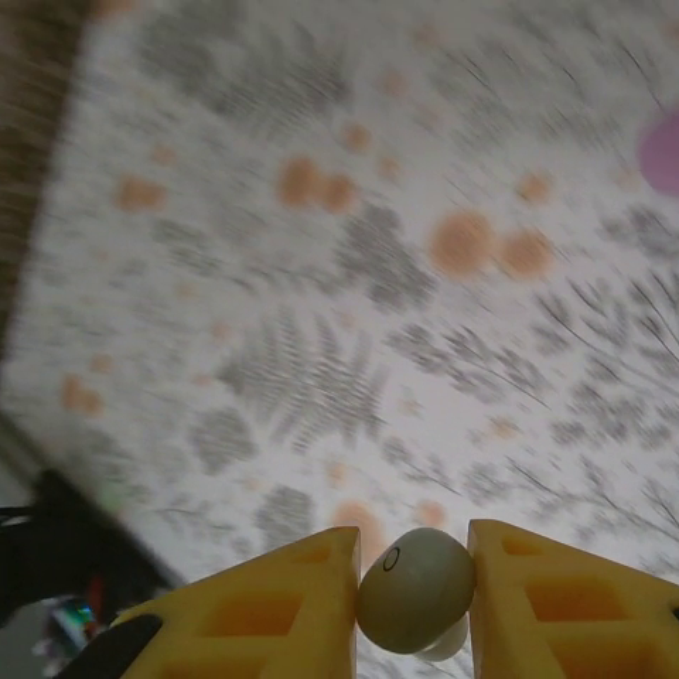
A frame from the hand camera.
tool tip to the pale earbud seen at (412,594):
1.4 cm
